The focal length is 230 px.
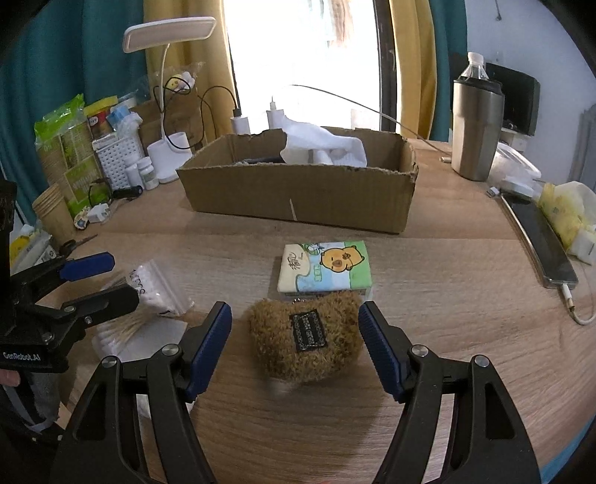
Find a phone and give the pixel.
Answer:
(540, 242)

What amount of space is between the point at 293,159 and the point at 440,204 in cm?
18.5

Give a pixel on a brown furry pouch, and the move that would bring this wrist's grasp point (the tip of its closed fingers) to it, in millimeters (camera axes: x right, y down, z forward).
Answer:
(307,341), offset (6, 15, -16)

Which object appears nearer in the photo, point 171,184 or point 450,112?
point 171,184

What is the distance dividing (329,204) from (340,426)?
17.8 cm

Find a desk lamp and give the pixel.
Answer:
(168,41)

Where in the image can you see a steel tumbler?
(475, 134)

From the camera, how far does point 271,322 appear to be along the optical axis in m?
0.12

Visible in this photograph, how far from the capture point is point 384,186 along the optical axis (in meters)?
0.17

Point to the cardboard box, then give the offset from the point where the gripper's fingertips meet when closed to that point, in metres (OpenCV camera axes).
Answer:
[298,190], offset (0.003, -0.085, 0.076)

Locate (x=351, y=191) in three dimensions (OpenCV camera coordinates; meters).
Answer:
(0.049, -0.044, 0.188)

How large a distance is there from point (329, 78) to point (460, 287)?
66.98 inches

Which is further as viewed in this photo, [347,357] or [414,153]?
[414,153]

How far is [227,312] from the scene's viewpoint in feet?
0.36

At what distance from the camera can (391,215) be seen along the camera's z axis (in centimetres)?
19.3

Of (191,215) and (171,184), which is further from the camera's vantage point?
(171,184)

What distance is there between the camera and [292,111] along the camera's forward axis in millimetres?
1688

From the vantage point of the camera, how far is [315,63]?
49.95 inches

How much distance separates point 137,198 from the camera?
1.175 ft

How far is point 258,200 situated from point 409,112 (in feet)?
2.96

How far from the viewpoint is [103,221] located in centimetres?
31.5

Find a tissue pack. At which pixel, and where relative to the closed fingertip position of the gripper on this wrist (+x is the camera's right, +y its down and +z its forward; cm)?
(324,266), offset (2.0, -2.0, 2.8)

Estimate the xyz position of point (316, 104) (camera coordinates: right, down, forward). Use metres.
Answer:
(0.177, -1.099, 1.580)
